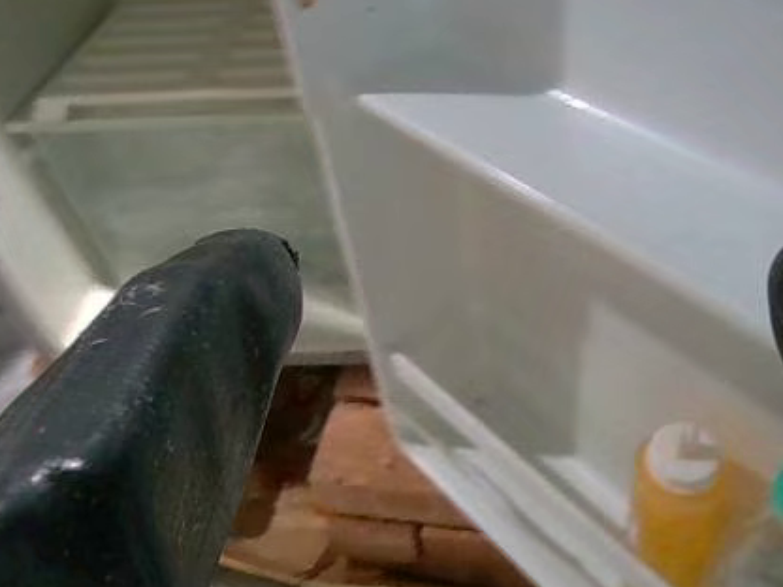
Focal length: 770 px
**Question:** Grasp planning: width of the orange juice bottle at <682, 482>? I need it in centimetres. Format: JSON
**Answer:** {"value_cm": 5.2}

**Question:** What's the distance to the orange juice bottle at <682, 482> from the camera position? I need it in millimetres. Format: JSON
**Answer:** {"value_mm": 402}

